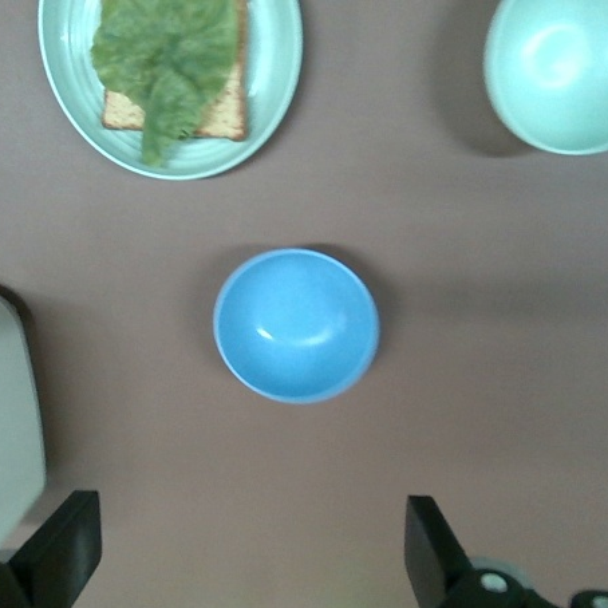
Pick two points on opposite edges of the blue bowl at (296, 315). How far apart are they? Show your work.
Real size ≈ 13.9 cm
Edges: (213, 325), (378, 325)
Apparent size = 378 - 213 = 165 px
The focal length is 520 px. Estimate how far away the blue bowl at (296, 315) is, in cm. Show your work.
Distance = focal length · real size / apparent size = 520 · 13.9 / 165 = 43.8 cm
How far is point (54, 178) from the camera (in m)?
0.455
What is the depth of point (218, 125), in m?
0.404
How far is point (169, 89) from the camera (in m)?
0.382
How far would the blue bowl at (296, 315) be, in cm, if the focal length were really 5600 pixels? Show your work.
Distance = focal length · real size / apparent size = 5600 · 13.9 / 165 = 471.8 cm
